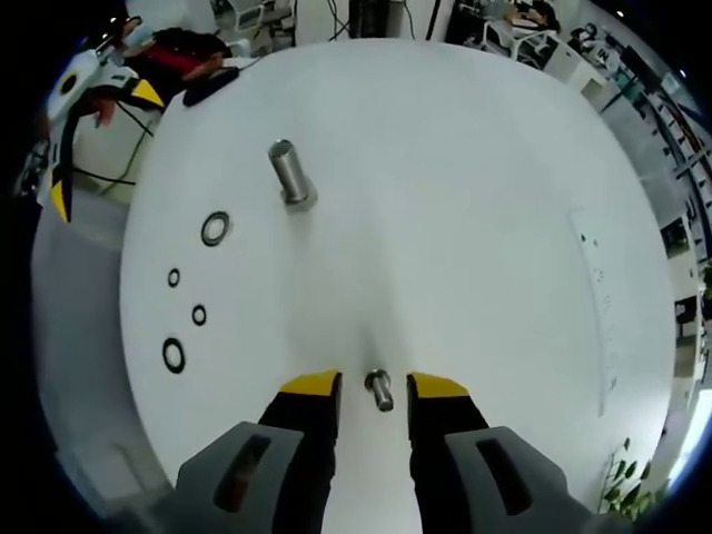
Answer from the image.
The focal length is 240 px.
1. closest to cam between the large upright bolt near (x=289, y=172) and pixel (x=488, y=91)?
large upright bolt near (x=289, y=172)
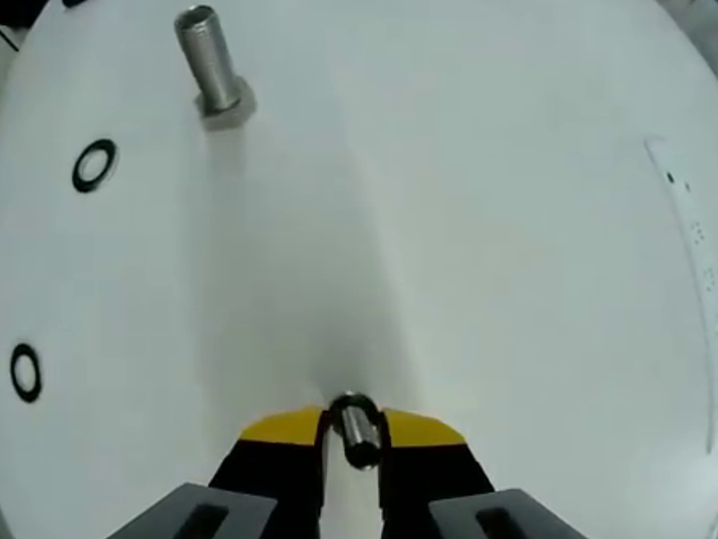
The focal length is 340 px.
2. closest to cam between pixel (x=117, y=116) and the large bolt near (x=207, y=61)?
large bolt near (x=207, y=61)
